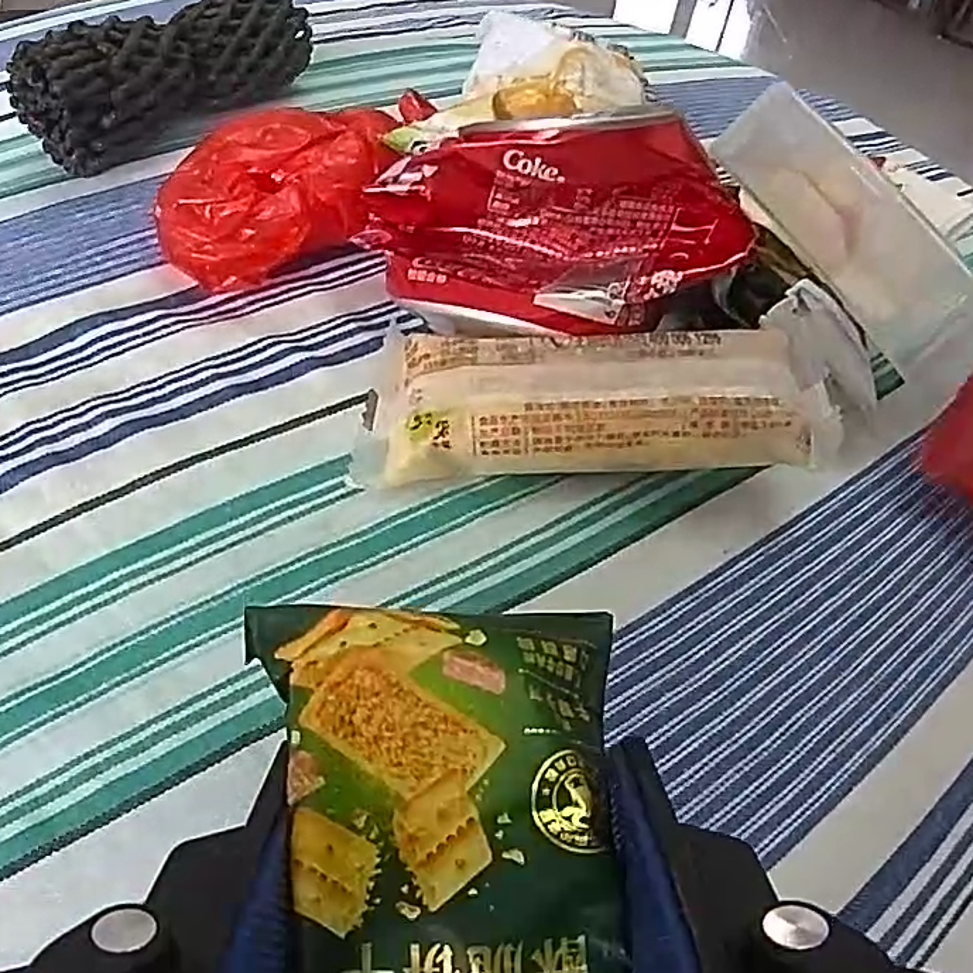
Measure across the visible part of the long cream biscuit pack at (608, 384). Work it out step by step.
Real size ≈ 2.8 cm
Opposite edges: (606, 336), (614, 472)
Size in pixels = √((614 - 606)² + (472 - 336)²) = 136 px
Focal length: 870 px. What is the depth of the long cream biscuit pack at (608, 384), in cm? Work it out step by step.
Depth = focal length × real size / size in pixels = 870 × 2.8 / 136 = 17.9 cm
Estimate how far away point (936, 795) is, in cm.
14.9
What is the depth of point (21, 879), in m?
0.12
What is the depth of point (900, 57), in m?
2.42
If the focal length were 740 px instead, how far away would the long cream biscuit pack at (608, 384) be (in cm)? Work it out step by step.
Depth = focal length × real size / size in pixels = 740 × 2.8 / 136 = 15.2 cm
